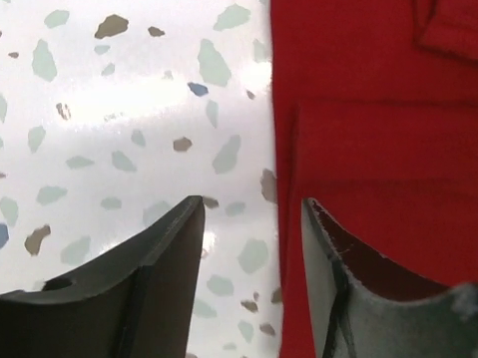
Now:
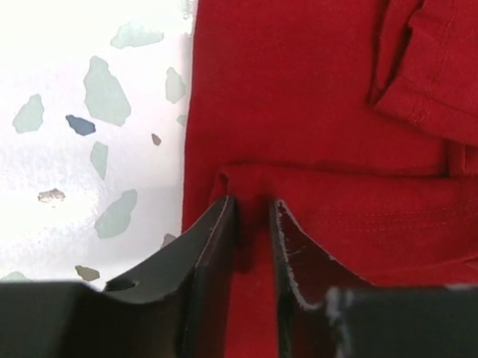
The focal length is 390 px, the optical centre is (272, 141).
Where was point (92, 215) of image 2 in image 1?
[210, 156]
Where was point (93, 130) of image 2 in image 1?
[206, 91]
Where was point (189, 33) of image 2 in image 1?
[266, 12]
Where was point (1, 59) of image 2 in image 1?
[146, 49]
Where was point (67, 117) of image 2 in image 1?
[188, 84]
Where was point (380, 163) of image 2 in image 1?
[435, 94]
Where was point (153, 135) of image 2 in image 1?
[247, 91]
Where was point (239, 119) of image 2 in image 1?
[310, 69]
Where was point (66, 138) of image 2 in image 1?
[189, 99]
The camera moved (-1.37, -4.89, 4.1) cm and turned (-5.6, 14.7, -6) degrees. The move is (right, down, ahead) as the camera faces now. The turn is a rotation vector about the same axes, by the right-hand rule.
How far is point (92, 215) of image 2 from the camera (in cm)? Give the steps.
In image 1: (210, 156)
Lens distortion: small
Corrected for the turn = (210, 156) rotated by (5.6, -14.7, 6) degrees = (101, 105)
Shift in y = 105 - 215 = -110 px
Pixels from centre = 105 - 141 = -36 px
Depth = (focal length * move down - pixels from centre * move ahead) / shift = (390 * (-4.89) - (-36) * 4.1) / (-110) = (-1907.1 - (-147.6)) / (-110) = -1759.5 / (-110) = 16.0 cm
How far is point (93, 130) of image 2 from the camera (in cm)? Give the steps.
In image 1: (206, 91)
Lens distortion: small
Corrected for the turn = (206, 91) rotated by (5.6, -14.7, 6) degrees = (102, 33)
Shift in y = 33 - 130 = -97 px
Pixels from centre = 33 - 141 = -108 px
Depth = (focal length * move down - pixels from centre * move ahead) / shift = (390 * (-4.89) - (-108) * 4.1) / (-97) = (-1907.1 - (-442.8)) / (-97) = -1464.3 / (-97) = 15.1 cm
